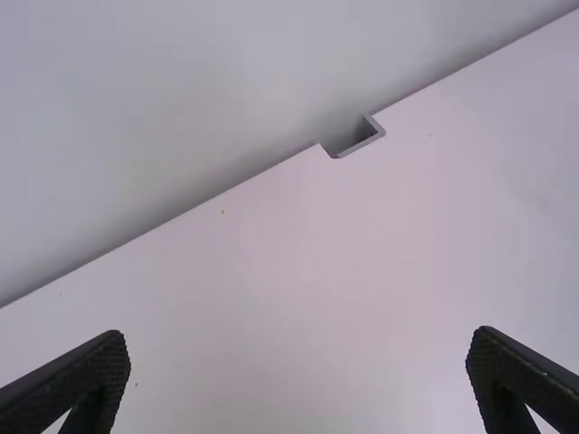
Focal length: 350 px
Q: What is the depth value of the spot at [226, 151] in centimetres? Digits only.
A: 36.0
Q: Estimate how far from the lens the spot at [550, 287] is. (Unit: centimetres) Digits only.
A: 27.9
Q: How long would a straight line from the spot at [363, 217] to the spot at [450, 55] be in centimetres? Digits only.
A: 23.1
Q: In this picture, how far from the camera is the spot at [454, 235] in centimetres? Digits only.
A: 31.1
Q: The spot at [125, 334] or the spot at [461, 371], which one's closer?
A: spot at [461, 371]
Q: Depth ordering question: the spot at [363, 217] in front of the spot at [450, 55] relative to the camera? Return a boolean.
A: true
